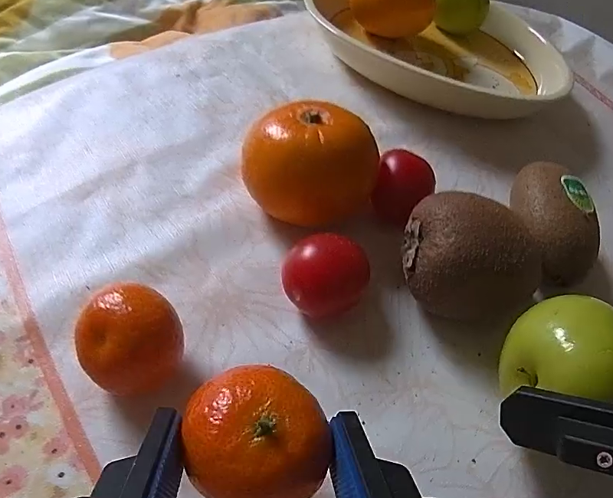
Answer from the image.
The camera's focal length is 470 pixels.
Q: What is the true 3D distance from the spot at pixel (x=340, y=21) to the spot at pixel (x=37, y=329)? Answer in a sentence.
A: The spot at pixel (x=340, y=21) and the spot at pixel (x=37, y=329) are 0.295m apart.
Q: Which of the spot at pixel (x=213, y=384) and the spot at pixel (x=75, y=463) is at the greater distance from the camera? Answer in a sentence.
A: In terms of distance to the camera, between the spot at pixel (x=213, y=384) and the spot at pixel (x=75, y=463) the larger belongs to the spot at pixel (x=75, y=463).
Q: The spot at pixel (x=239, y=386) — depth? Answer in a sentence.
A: Relative to the camera, the spot at pixel (x=239, y=386) sits at a depth of 0.106m.
